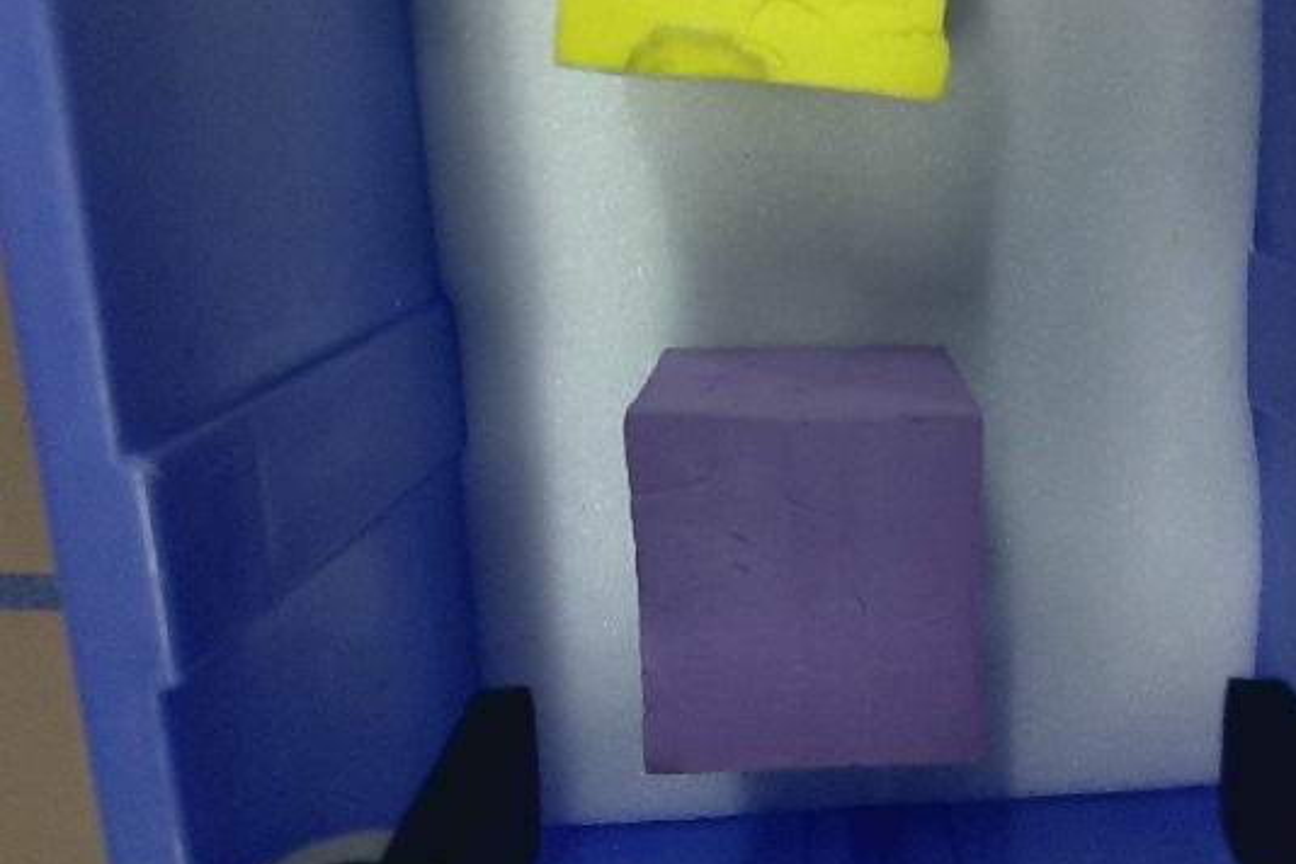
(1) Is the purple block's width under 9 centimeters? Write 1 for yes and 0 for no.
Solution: 1
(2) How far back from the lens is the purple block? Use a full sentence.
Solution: The estimated depth of the purple block from the camera is 18.2 centimeters.
